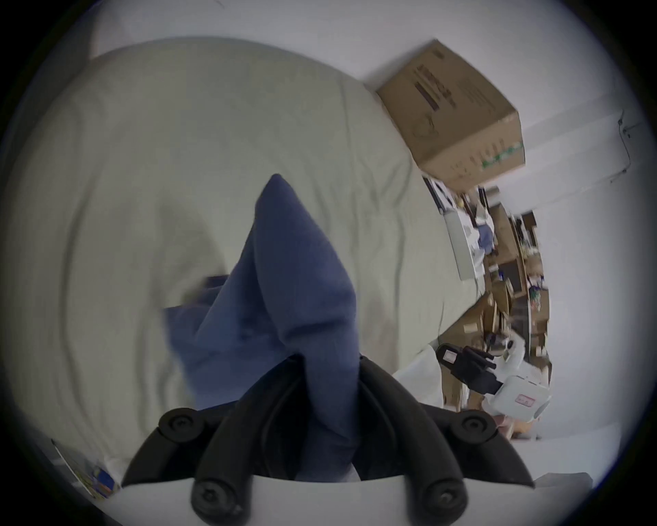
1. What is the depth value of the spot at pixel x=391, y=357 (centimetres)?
34.5
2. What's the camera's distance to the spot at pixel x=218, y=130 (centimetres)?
25.5
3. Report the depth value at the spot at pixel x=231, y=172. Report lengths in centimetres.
25.7
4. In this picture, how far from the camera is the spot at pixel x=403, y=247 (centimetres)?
44.6
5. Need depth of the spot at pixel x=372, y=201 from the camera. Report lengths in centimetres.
42.0
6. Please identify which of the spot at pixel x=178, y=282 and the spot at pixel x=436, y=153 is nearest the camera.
spot at pixel x=178, y=282
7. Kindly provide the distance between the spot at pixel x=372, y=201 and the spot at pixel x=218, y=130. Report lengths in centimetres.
35.1
